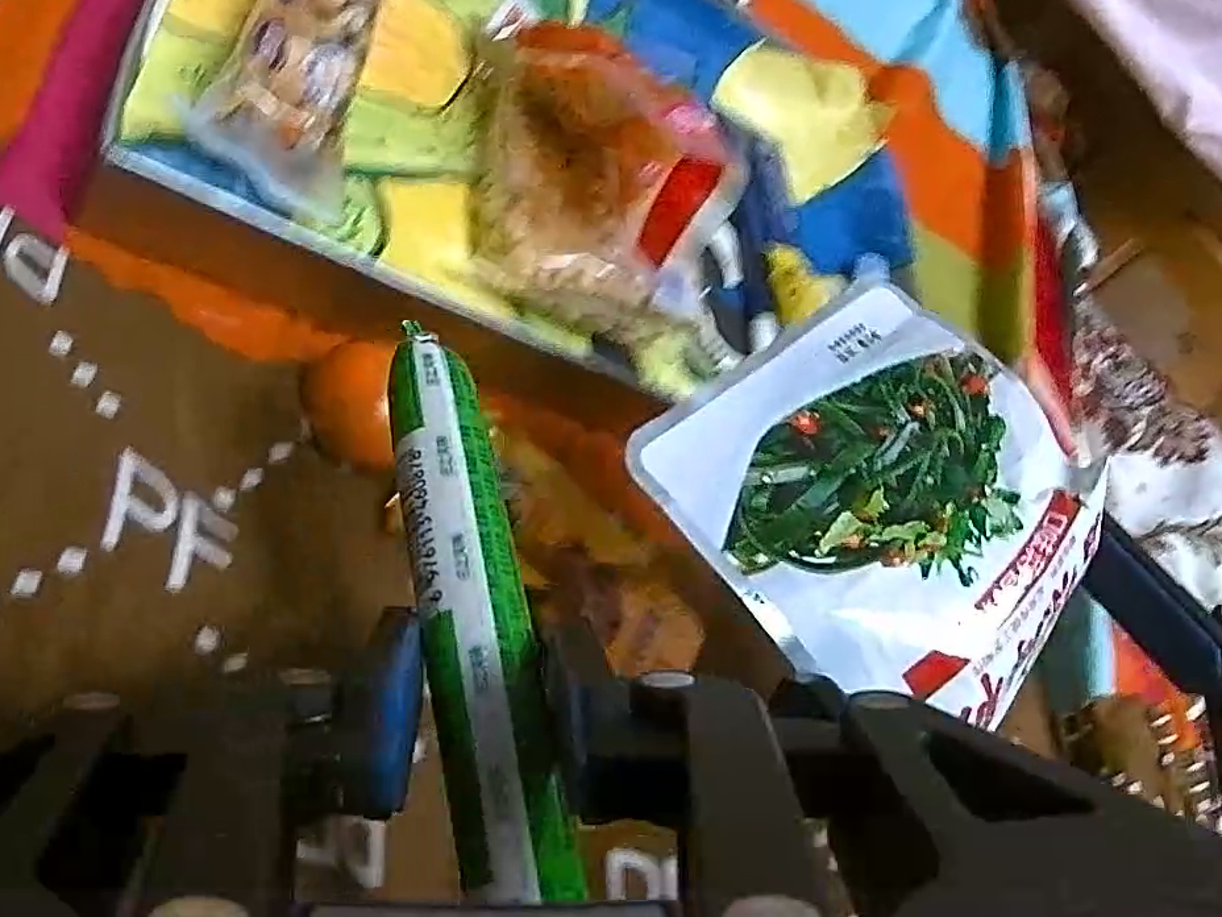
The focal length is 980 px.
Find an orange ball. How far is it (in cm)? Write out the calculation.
Pixel: (350, 382)
Opposite edges: (346, 343), (348, 465)
Size in the image = √((348 − 346)² + (465 − 343)²) = 122 px
True size ≈ 3.0 cm
Distance from the camera = focal length × true size / size in the image = 980 × 3.0 / 122 = 24.1 cm
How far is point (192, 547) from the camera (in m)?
0.183
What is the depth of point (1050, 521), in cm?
18.4
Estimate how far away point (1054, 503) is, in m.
0.186
